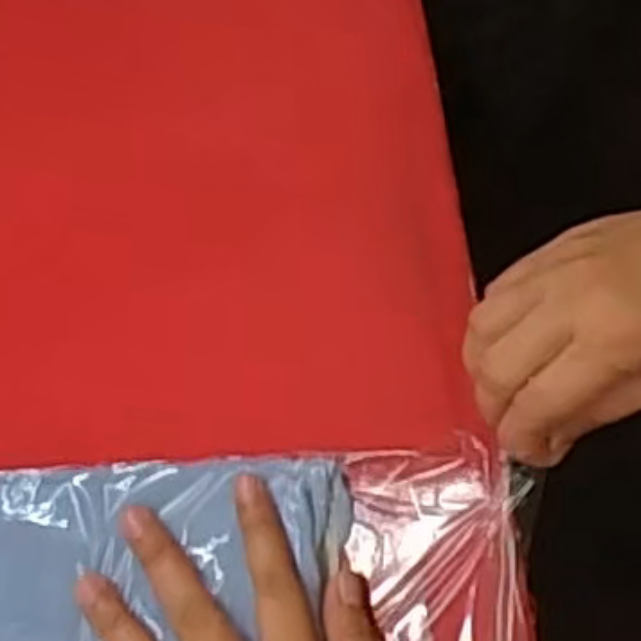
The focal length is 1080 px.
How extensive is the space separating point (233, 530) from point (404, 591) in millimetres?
79

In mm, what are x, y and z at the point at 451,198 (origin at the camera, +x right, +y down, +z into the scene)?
(70, -65, 573)

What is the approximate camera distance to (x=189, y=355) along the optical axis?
2.127 feet

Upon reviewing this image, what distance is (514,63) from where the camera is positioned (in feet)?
5.052

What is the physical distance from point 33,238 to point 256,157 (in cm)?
13.8

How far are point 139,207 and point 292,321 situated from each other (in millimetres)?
115

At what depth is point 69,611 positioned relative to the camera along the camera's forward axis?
1.579 ft

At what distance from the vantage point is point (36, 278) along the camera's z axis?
2.075 ft

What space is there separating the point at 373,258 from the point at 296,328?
0.064 metres

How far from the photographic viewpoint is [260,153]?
644 millimetres

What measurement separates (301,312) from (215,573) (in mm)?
183

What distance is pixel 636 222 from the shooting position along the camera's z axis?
18.45 inches

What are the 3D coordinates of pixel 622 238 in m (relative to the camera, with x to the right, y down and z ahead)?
(0.128, -0.035, 0.454)

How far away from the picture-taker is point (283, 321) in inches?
25.06

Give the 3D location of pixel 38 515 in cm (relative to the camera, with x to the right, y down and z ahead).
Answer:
(-12.6, 8.6, 50.5)

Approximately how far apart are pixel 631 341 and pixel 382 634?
0.166m

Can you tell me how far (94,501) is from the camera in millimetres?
507

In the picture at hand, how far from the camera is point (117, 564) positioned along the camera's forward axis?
498mm
